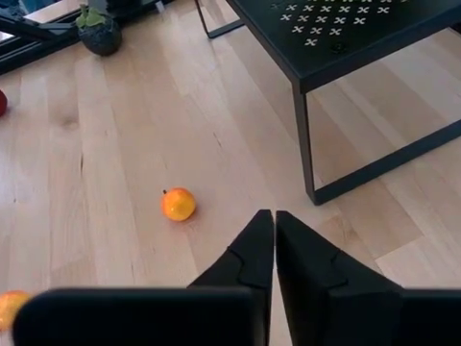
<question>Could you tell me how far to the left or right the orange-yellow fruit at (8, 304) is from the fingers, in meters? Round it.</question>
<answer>left: 0.22 meters</answer>
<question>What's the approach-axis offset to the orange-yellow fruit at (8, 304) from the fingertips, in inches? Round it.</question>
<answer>approx. 5 inches</answer>
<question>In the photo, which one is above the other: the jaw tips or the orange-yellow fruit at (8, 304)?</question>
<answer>the jaw tips</answer>
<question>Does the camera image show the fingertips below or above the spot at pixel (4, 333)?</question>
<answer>above</answer>
